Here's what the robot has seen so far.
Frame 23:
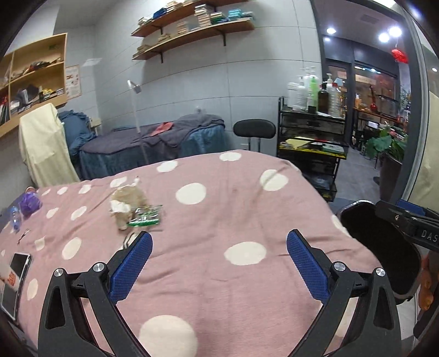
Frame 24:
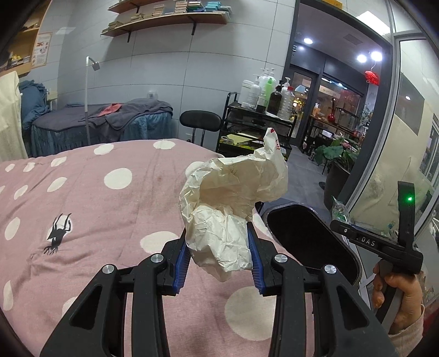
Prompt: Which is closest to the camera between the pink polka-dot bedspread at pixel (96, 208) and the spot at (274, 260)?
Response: That would be the spot at (274, 260).

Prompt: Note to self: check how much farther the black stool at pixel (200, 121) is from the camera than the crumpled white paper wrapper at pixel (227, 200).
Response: 98.2 cm, approximately.

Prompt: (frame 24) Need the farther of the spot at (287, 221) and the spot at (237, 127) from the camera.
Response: It's the spot at (237, 127).

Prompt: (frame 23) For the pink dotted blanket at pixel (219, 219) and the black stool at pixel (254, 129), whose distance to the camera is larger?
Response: The black stool is further away.

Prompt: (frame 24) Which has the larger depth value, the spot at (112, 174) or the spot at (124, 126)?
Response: the spot at (124, 126)

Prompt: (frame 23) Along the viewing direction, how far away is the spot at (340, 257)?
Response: 17.1 cm.

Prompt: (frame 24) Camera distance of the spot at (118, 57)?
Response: Its depth is about 105.7 cm.

